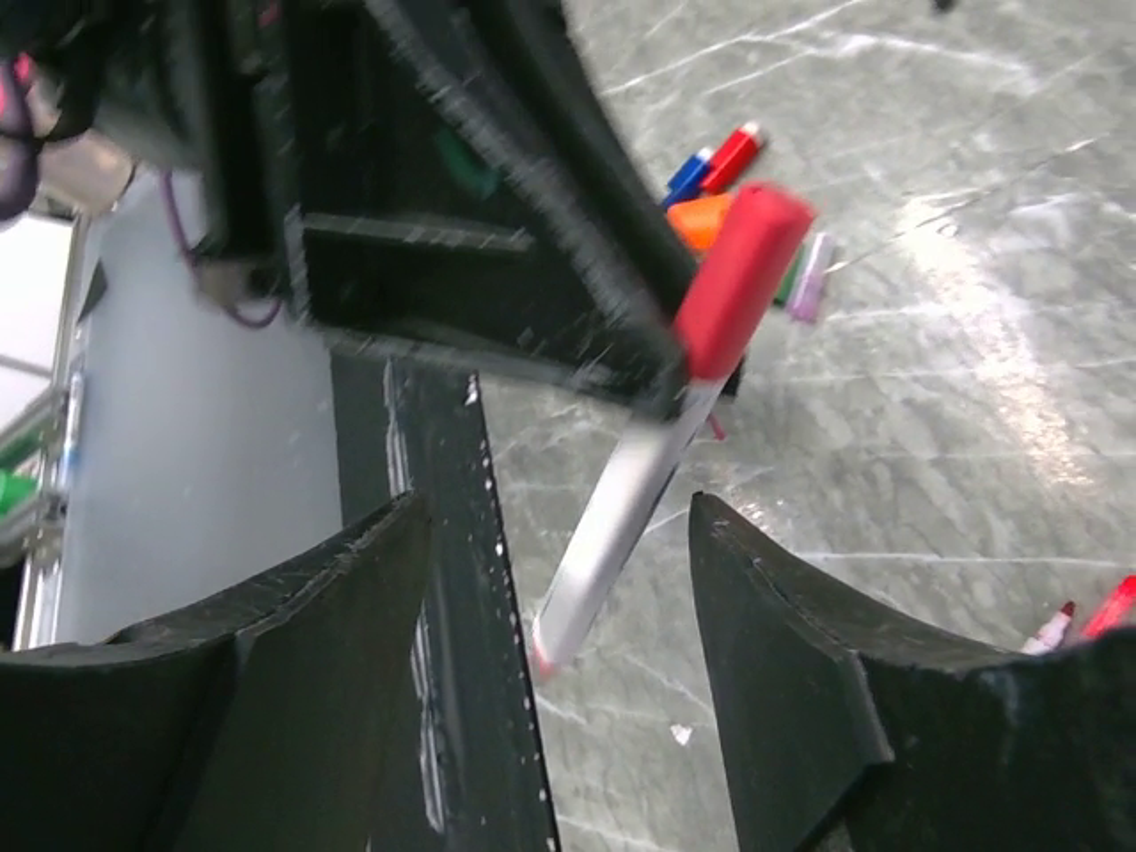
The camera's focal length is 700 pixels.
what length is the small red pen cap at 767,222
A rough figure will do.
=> Somewhere around 3 cm.
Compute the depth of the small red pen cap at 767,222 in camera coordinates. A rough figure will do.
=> About 10 cm from the camera.
